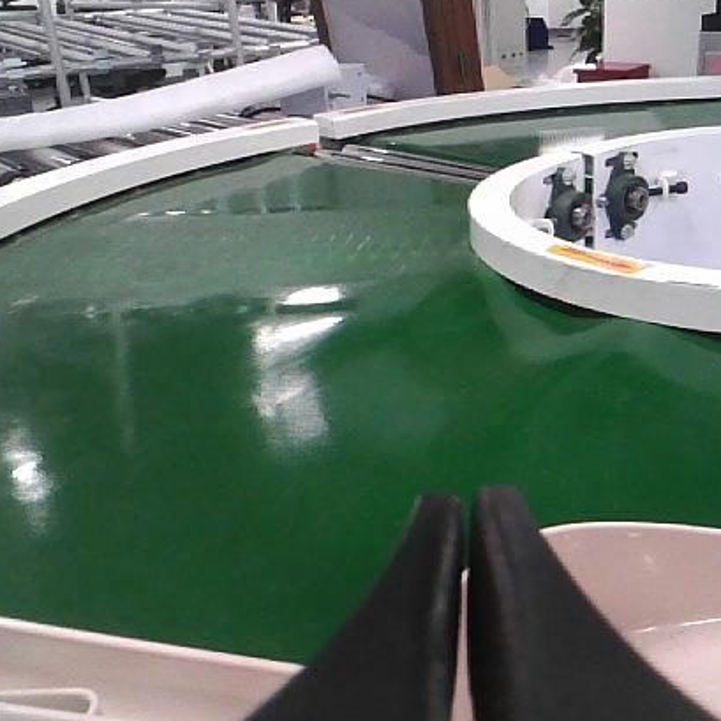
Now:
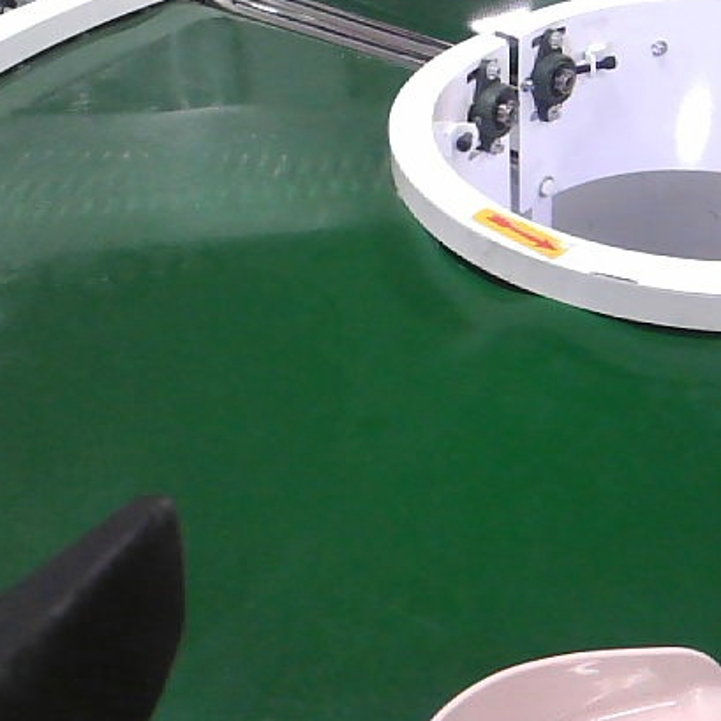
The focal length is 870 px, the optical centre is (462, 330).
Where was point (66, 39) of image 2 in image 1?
[180, 173]
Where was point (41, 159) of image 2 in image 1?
[146, 241]
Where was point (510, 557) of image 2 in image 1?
[583, 502]
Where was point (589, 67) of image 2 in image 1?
[662, 191]
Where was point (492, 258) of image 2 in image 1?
[567, 284]
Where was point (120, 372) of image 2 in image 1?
[195, 369]
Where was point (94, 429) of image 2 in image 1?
[163, 406]
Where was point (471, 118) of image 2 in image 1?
[548, 217]
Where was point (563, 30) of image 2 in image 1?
[635, 155]
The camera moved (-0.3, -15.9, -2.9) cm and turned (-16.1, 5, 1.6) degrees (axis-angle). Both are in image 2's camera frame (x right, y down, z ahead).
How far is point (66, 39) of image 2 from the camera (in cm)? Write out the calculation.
Same point in image 1: (180, 173)
Lens distortion: small
With the camera's turn undone = (180, 173) rotated by (16.1, -5, -1.6) degrees = (51, -101)
Disparity in y = -101 − 39 = -140 px
Pixels from centre = -101 − 330 = -431 px
Depth = (focal length × move down − pixels from centre × move ahead) ÷ disparity = (870 × (-15.9) − (-431) × (-2.9)) ÷ (-140) = (-13833 − 1249.9) ÷ (-140) = -15082.9 ÷ (-140) = 107.7 cm
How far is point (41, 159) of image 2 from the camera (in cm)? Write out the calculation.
Same point in image 1: (146, 241)
Lens distortion: small
With the camera's turn undone = (146, 241) rotated by (16.1, -5, -1.6) degrees = (23, -18)
Disparity in y = -18 − 159 = -177 px
Pixels from centre = -18 − 330 = -348 px
Depth = (focal length × move down − pixels from centre × move ahead) ÷ disparity = (870 × (-15.9) − (-348) × (-2.9)) ÷ (-177) = (-13833 − 1009.2) ÷ (-177) = -14842.2 ÷ (-177) = 83.9 cm
